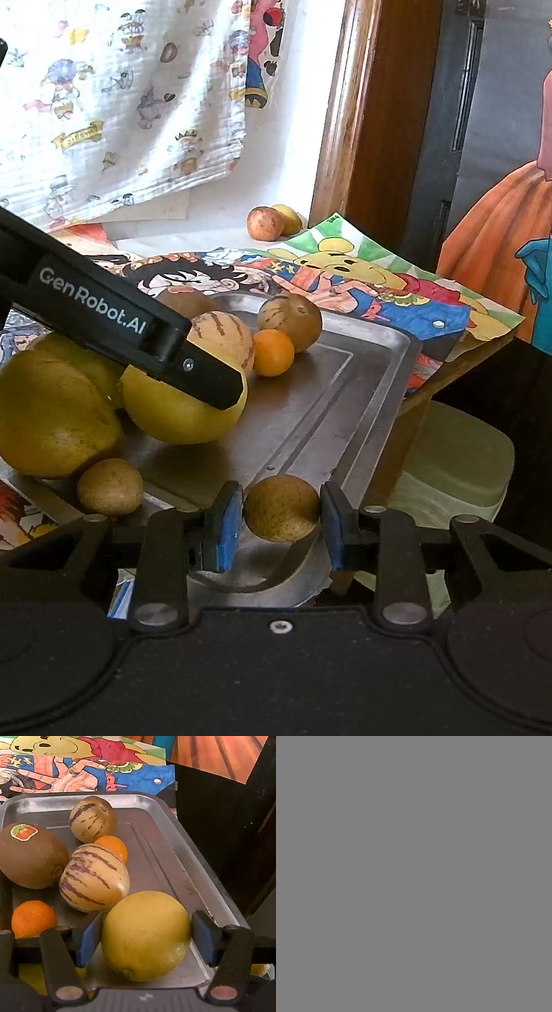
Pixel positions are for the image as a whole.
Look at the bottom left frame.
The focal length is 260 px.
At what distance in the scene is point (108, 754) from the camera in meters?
0.47

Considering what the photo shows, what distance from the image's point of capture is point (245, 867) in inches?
39.59

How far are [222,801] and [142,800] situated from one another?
0.65m

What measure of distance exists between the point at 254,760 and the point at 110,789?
2.169ft

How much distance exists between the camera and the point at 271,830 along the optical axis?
2.809 feet

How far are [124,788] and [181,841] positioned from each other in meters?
0.12

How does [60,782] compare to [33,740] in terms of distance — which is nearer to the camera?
[60,782]

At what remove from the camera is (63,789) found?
0.33 meters

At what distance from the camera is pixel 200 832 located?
979 mm

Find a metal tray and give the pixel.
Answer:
(74,798)

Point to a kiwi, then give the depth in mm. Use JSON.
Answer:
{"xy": [31, 855], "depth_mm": 181}

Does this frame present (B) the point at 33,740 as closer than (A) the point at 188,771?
Yes

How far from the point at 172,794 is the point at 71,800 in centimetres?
13.9

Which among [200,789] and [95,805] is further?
[200,789]

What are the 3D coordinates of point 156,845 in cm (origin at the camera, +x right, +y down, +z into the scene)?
(2.0, -3.0, 28.2)

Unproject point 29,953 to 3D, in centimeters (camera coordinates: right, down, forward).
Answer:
(-4.2, 3.1, 9.2)

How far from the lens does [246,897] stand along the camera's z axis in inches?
37.18

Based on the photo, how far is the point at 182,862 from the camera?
26.8cm

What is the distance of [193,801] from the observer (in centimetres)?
88.8

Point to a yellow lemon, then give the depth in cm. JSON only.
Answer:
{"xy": [146, 935], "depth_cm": 12.7}
